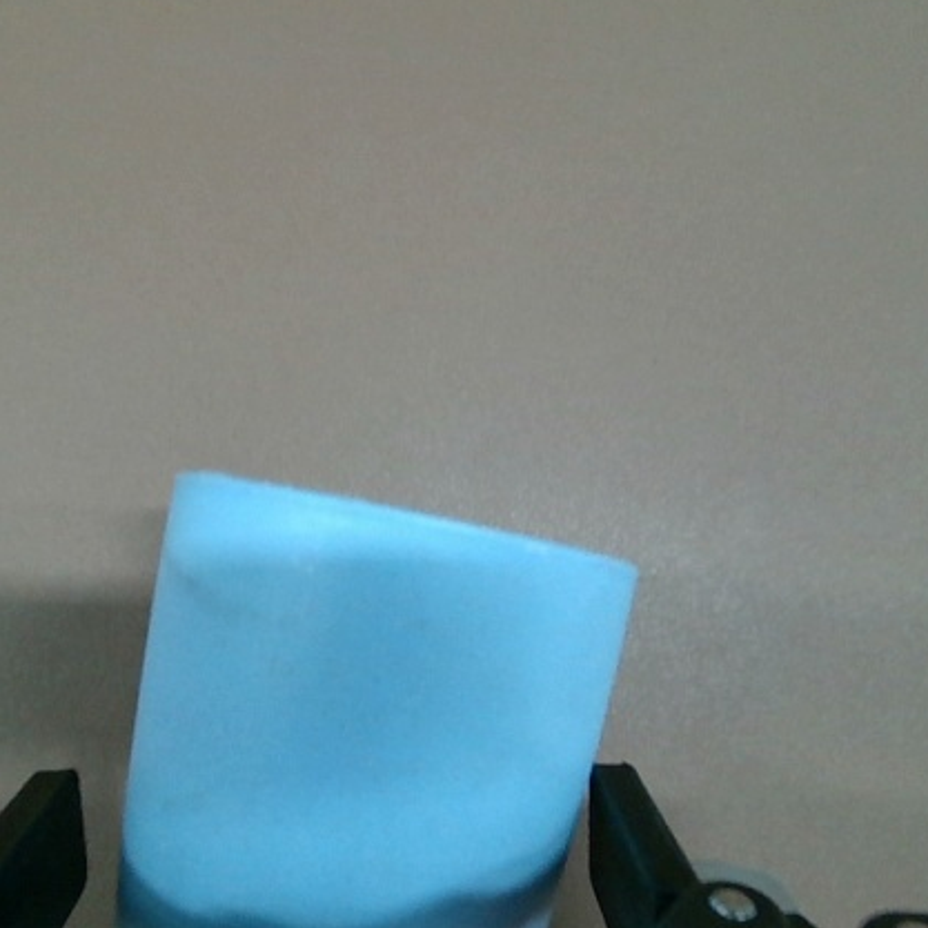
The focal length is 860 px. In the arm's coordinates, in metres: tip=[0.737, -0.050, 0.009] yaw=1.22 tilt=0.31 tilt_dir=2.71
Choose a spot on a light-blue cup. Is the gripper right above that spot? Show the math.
Light-blue cup: at (377, 682)
Spot straight below the gripper: (338, 786)
Gap right in the image ≈ 0.007 m
Gap up in the image ≈ 0.022 m
Image right, in the arm's axes = (cos(yaw), sin(yaw)) = (cos(1.22), sin(1.22)) = (0.344, 0.939)
Image up, in the arm's axes = (-sin(yaw), cos(yaw)) = (-0.939, 0.344)
Move = gap right · image right + gap up · image up = 0.007 · (0.344, 0.939) + 0.022 · (-0.939, 0.344) = (-0.018, 0.014) m
New position = tip + move = (0.737, -0.050) + (-0.018, 0.014) = (0.719, -0.036) m
Length of the move = √((-0.018)² + 0.014²) = 0.023 m
Lined up (within 0.02 m)? 0.023 ≥ 0.02, so no
